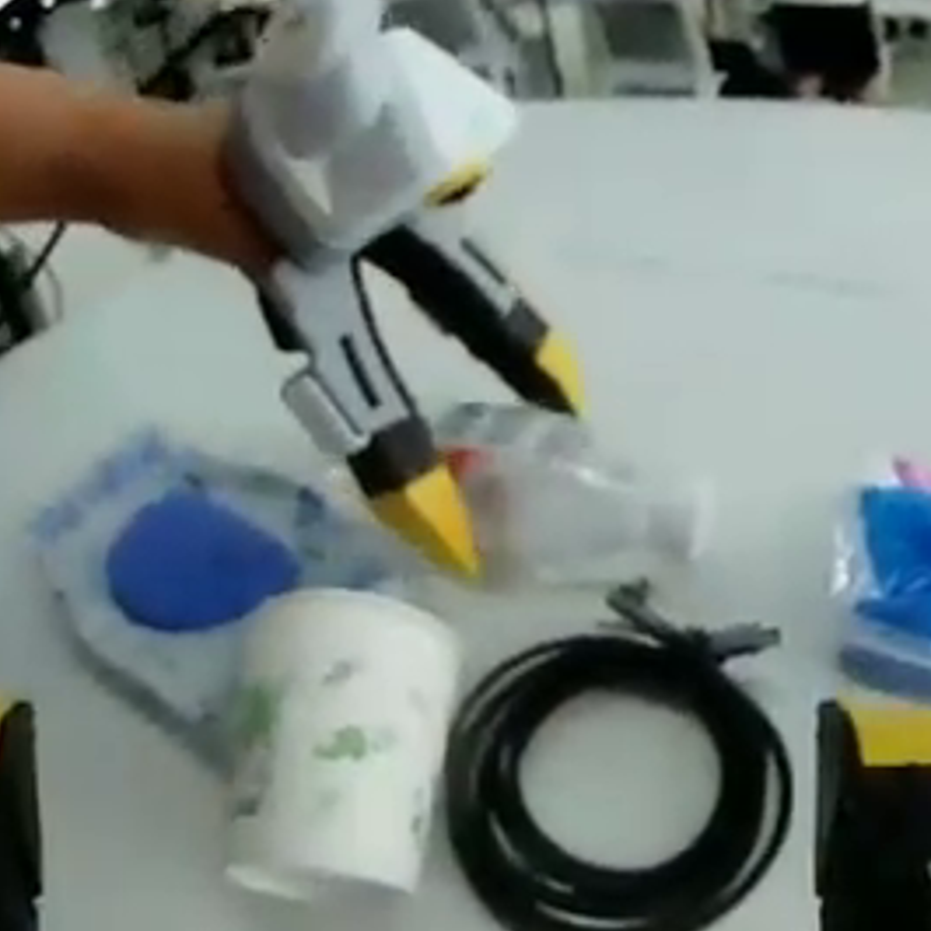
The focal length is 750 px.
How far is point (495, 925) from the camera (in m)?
0.170
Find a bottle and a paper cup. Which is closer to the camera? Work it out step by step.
Bottle: at (561, 509), depth ≈ 27.2 cm
Paper cup: at (344, 666), depth ≈ 19.4 cm
Compare the depths: 19.4 < 27.2
Closer to the camera: paper cup
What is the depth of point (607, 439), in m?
0.359
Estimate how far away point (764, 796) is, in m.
0.178
